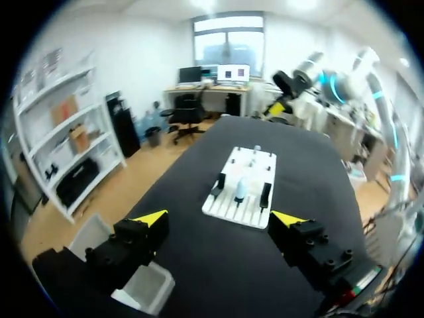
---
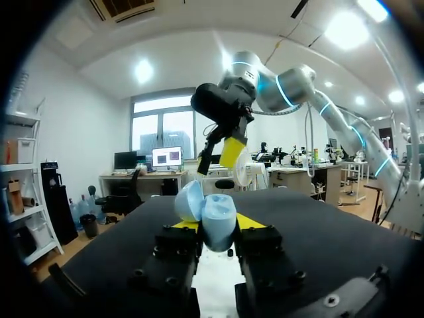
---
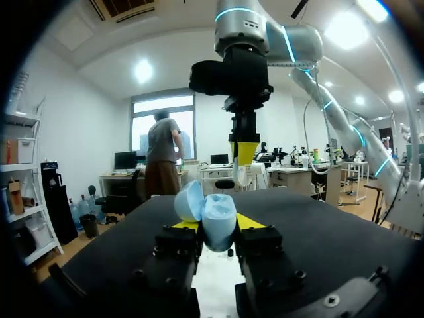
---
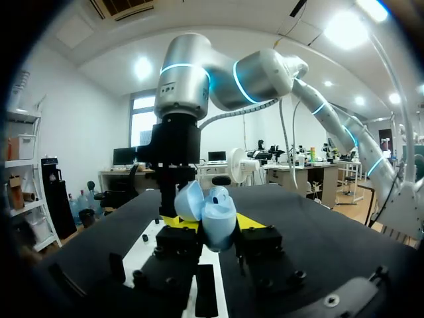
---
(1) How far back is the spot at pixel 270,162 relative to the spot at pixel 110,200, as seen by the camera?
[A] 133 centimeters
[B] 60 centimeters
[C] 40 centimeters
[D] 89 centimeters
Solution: B
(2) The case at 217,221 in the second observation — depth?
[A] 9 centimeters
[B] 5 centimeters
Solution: A
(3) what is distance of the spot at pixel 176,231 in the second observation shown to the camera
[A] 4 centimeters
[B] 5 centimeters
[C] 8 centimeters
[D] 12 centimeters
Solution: C
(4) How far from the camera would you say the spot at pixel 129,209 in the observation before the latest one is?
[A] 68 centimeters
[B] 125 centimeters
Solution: B
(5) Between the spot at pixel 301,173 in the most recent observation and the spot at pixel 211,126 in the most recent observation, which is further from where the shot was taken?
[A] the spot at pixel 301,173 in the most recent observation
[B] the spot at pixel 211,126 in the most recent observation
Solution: B
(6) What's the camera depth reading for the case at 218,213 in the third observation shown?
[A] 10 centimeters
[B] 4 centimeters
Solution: A
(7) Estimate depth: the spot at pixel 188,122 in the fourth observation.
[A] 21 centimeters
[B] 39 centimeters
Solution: A
